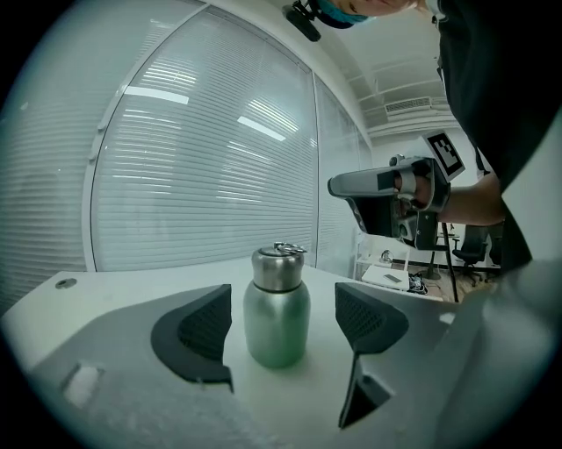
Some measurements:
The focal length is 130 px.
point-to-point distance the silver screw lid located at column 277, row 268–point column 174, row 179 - 18.4 inches
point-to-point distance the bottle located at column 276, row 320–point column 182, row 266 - 17.9 inches
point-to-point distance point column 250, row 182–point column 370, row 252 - 67.8 inches
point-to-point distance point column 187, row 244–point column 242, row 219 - 9.3 inches
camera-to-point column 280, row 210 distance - 27.2 inches
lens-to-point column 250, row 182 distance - 22.2 inches
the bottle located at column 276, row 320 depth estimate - 4.4 inches
